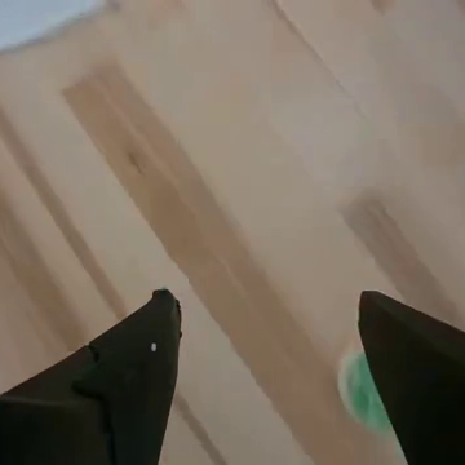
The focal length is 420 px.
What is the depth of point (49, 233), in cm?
23.2
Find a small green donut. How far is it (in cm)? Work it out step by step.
Pixel: (357, 390)
Endpoints: (345, 356), (373, 431)
Size in pixels = sqrt((373 - 345)**2 + (431 - 356)**2) = 80 px
True size ~ 3.9 cm
Depth = focal length * true size / size in pixels = 420 * 3.9 / 80 = 20.5 cm
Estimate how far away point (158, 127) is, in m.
0.235
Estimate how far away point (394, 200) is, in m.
0.223
